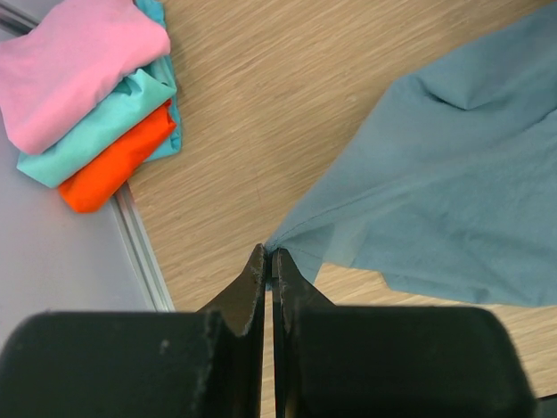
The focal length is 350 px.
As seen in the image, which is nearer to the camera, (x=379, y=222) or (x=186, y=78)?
(x=379, y=222)

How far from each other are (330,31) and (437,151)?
19.6cm

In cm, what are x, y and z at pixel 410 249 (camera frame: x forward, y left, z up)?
(38.1, -14.4, -4.4)

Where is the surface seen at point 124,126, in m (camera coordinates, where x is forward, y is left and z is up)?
(0.424, 0.187, 0.101)

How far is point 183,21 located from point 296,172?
0.270 m

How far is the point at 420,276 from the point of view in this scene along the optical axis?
1.246 ft

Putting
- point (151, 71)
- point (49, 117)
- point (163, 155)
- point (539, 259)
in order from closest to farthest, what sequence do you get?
point (539, 259)
point (49, 117)
point (151, 71)
point (163, 155)

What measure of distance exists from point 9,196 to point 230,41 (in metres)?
0.337

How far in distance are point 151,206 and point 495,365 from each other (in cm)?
51.1

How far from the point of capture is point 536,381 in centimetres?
36.0

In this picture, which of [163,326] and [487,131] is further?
[487,131]

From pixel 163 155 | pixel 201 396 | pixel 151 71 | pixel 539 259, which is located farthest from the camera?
pixel 163 155

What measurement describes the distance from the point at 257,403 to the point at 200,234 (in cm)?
42.2

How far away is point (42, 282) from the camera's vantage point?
414 mm

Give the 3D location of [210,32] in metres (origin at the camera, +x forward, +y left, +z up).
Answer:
(0.473, 0.092, 0.239)

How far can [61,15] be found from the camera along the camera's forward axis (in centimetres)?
45.2

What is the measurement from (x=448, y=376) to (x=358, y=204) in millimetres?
357

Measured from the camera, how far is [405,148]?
1.199 ft

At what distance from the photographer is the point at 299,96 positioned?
436mm

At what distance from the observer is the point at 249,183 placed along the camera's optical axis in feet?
1.495

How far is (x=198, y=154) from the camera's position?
478mm

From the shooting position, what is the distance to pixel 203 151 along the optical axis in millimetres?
475

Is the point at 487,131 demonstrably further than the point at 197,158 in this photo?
No
